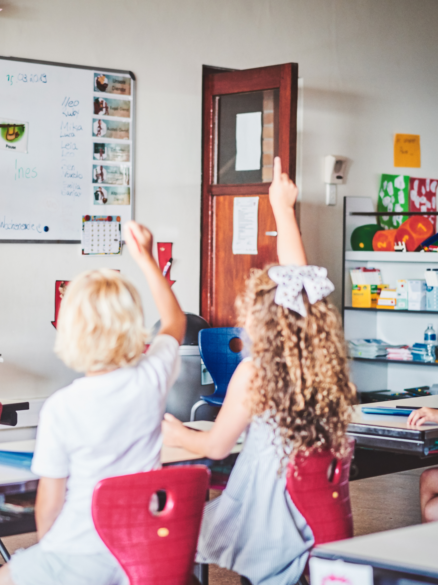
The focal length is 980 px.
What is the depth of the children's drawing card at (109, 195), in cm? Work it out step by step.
Edges: (93, 195), (130, 195)
True span ≈ 21.2 cm
Span in the image = 130 − 93 = 37 px
Distance = focal length × true span ÷ span in the image = 980 × 21.2 ÷ 37 = 561.5 cm
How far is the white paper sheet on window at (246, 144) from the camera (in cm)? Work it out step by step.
Edges: (249, 112), (248, 170)
True span ≈ 34.8 cm
Span in the image = √((249 − 248)² + (170 − 112)²) = 58 px
Distance = focal length × true span ÷ span in the image = 980 × 34.8 ÷ 58 = 588.0 cm
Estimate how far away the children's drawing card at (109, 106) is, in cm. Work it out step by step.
Edges: (93, 105), (130, 109)
True span ≈ 21.4 cm
Span in the image = √((130 − 93)² + (109 − 105)²) = 37 px
Distance = focal length × true span ÷ span in the image = 980 × 21.4 ÷ 37 = 566.8 cm
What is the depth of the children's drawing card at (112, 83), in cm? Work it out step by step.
Edges: (94, 82), (130, 86)
True span ≈ 21.4 cm
Span in the image = √((130 − 94)² + (86 − 82)²) = 36 px
Distance = focal length × true span ÷ span in the image = 980 × 21.4 ÷ 36 = 582.6 cm
